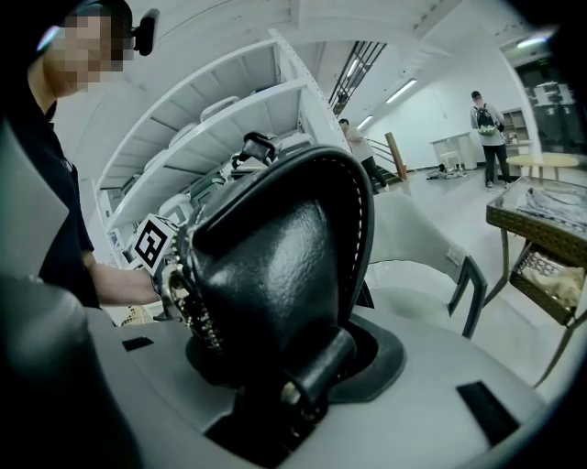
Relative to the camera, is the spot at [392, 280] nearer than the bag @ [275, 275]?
no
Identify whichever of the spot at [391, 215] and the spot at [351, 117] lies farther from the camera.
the spot at [351, 117]
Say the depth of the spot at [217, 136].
0.672 m
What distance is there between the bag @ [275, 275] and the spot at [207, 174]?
1.439 m
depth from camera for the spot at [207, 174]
1.118 m
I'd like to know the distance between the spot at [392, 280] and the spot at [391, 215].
0.278 m
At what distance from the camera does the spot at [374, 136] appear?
3.653 m
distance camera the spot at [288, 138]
0.791 m
